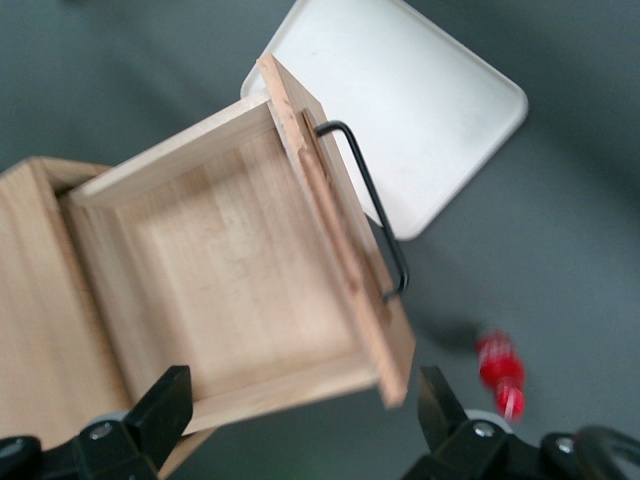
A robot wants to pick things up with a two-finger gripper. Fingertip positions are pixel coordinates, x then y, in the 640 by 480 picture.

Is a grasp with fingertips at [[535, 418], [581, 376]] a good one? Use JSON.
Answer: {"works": false, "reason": "misses"}

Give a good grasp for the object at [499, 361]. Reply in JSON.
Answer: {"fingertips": [[490, 418], [531, 375]]}

